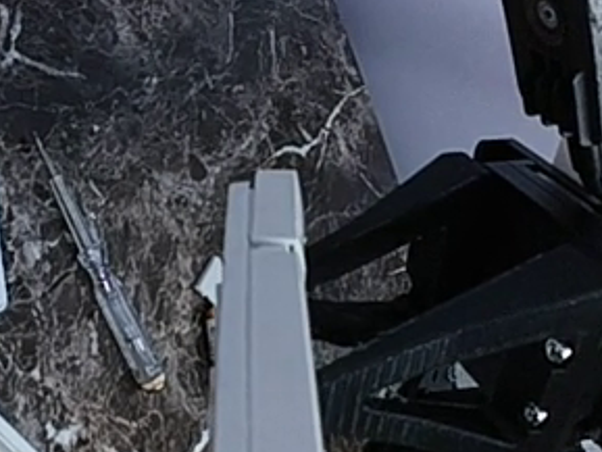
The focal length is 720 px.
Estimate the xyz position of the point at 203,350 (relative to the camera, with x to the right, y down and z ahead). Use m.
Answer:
(-0.052, 0.067, 0.376)

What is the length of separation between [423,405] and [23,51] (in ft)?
0.786

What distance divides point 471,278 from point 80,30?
23.4cm

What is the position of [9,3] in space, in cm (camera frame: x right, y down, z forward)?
(-13.4, -10.4, 30.1)

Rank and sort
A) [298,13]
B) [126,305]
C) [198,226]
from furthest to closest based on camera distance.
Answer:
[298,13], [198,226], [126,305]

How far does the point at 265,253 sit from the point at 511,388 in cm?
8.6

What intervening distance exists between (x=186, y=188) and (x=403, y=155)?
38.8cm

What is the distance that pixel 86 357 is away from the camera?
306 mm

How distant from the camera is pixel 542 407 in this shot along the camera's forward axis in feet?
0.575

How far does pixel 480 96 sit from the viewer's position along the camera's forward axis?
2.244ft

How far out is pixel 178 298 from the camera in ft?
1.205

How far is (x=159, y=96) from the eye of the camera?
1.270ft

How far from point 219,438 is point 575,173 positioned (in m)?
0.154

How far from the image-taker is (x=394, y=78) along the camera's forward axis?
710 millimetres

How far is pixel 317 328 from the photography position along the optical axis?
20.5 cm

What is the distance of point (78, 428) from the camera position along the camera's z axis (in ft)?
0.958

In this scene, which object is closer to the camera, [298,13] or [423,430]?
[423,430]

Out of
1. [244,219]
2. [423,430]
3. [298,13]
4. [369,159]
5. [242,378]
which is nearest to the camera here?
[242,378]

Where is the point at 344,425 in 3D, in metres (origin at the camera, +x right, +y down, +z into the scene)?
(0.011, 0.047, 0.166)

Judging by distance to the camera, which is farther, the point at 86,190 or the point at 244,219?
the point at 86,190

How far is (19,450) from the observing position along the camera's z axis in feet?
0.787

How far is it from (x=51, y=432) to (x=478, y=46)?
543 mm

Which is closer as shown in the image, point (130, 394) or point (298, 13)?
point (130, 394)
